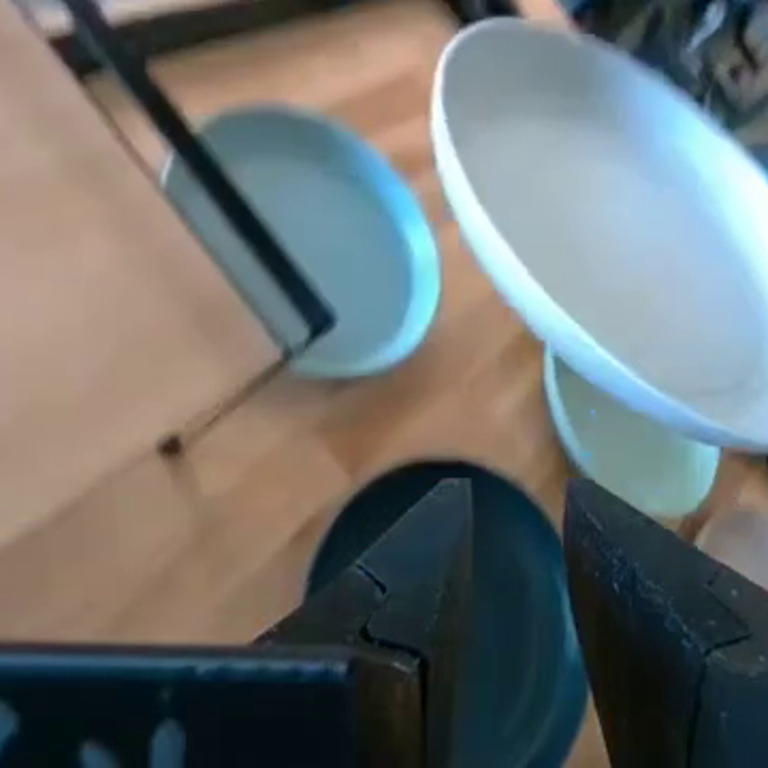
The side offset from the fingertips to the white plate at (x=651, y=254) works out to 65 millimeters right.
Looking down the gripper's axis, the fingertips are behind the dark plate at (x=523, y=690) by 237 millimeters.
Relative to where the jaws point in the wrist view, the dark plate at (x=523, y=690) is 261 millimeters down.
